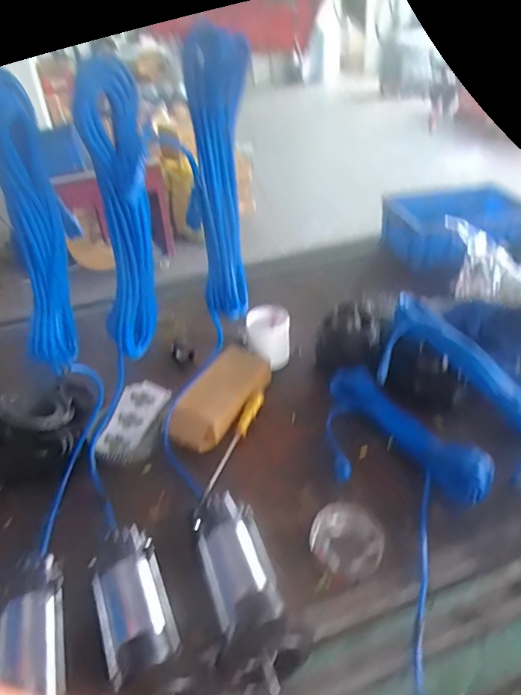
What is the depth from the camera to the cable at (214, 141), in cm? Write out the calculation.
Edge pixels: (214, 26), (214, 313)
Physical size parallel to the image plane ≈ 36.3 cm
Apparent size = 313 - 26 = 287 px
Focal length ≈ 490 px
Depth = focal length * physical size / apparent size = 490 * 36.3 / 287 = 62.0 cm
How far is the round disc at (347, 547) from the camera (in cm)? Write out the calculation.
Edge pixels: (347, 502), (347, 582)
Physical size parallel to the image plane ≈ 12.2 cm
Apparent size = 582 - 502 = 80 px
Depth = focal length * physical size / apparent size = 490 * 12.2 / 80 = 74.7 cm
